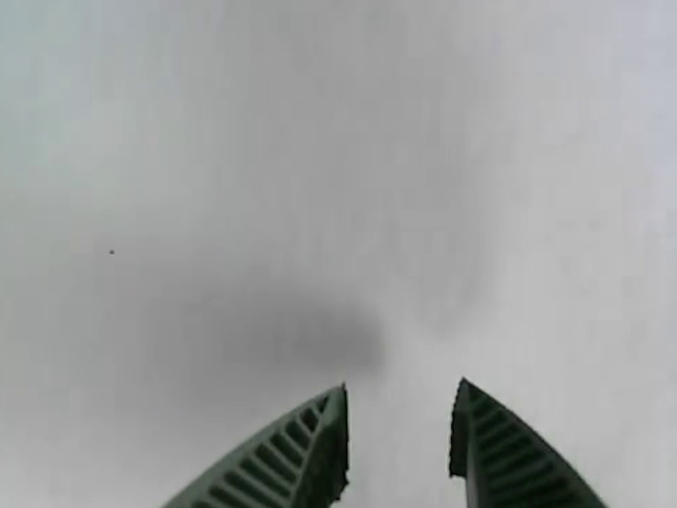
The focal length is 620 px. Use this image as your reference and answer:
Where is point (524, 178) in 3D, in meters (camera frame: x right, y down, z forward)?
(0.042, -0.017, 0.140)

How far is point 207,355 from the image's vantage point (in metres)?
0.147

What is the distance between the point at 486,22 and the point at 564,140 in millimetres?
32

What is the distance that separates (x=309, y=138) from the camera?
0.472 ft

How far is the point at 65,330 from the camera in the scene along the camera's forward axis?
0.490ft

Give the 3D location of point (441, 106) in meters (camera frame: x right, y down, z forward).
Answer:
(0.023, -0.033, 0.141)

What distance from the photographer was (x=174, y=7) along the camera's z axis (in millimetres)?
146

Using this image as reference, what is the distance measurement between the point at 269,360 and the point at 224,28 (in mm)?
76

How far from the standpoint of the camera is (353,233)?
14.3cm

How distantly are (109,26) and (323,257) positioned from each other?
7.1 centimetres

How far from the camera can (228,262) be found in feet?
0.478

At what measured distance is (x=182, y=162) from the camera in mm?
146

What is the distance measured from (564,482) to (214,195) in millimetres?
95

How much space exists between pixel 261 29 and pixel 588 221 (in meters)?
0.086

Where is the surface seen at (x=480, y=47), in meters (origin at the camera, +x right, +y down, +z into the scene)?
(0.032, -0.046, 0.140)

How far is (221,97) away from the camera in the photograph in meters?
0.146

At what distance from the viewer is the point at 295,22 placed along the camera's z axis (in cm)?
14.4

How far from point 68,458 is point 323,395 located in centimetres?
7.0
